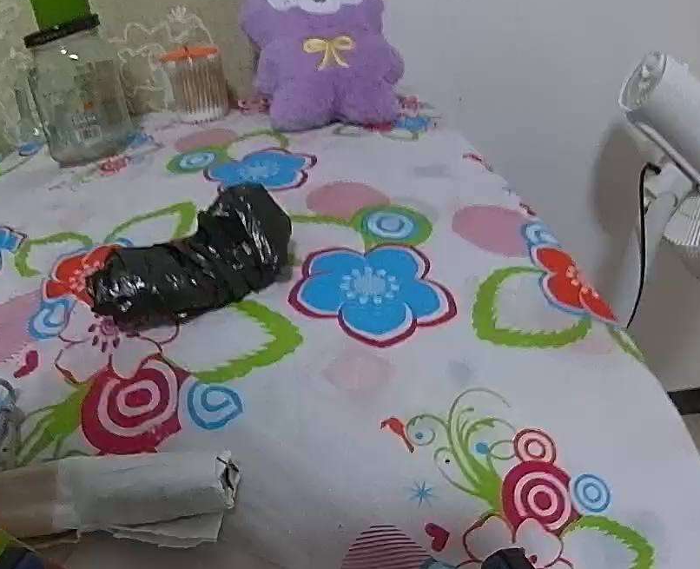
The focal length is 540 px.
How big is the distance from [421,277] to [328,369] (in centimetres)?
8.0

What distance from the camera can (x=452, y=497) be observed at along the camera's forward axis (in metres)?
0.168

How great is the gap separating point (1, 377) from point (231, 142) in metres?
0.294

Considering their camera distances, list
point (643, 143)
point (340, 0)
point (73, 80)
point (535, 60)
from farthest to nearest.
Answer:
point (643, 143) > point (535, 60) > point (340, 0) > point (73, 80)

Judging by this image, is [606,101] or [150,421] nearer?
[150,421]

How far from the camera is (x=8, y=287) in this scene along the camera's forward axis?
0.283 m

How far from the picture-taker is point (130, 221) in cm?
33.8

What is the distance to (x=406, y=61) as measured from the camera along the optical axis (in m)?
0.586

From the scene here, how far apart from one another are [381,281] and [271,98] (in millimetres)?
272

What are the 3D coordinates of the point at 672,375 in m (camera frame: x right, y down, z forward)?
(0.701, 0.151, 0.992)

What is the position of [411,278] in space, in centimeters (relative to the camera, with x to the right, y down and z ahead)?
(3.1, -0.4, 27.2)

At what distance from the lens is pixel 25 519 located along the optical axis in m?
0.142

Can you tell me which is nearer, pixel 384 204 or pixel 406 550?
pixel 406 550

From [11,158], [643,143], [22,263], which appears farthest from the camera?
[643,143]

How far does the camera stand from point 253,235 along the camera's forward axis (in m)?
0.256

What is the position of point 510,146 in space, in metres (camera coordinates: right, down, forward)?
(0.210, -0.185, 0.662)

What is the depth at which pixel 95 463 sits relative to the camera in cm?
15.8

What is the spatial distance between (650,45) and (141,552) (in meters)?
0.780

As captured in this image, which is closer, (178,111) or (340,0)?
(340,0)

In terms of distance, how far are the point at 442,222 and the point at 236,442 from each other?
0.626ft

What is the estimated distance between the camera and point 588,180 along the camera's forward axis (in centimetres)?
70.4

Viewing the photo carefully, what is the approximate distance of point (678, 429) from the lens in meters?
0.190

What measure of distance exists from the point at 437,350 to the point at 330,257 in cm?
8.8
